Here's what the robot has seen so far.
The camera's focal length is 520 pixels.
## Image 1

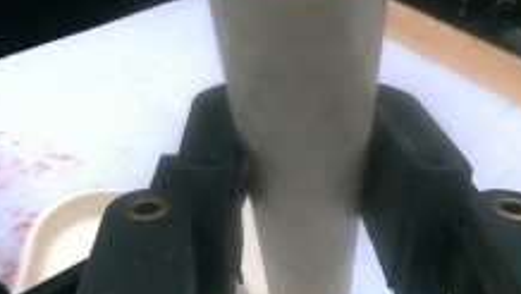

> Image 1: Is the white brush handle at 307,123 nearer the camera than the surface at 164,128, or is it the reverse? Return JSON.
{"estimate": "white brush handle at 307,123"}
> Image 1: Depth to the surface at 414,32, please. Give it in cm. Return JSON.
{"estimate_cm": 47.8}
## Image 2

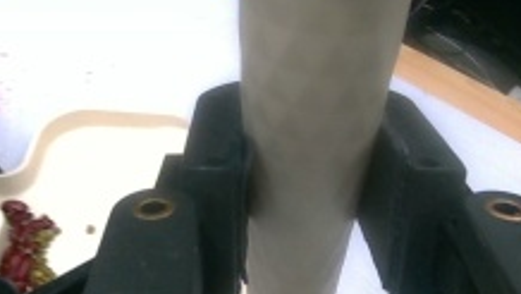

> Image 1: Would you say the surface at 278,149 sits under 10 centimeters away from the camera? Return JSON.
{"estimate": true}
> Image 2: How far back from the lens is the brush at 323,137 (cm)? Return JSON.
{"estimate_cm": 8.0}
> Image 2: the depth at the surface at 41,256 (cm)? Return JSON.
{"estimate_cm": 29.8}
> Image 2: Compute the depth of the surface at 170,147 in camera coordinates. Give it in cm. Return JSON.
{"estimate_cm": 38.4}
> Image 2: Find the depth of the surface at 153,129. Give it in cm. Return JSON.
{"estimate_cm": 39.6}
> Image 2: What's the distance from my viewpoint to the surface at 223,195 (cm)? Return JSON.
{"estimate_cm": 7.8}
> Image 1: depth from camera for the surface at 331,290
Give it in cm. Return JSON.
{"estimate_cm": 11.7}
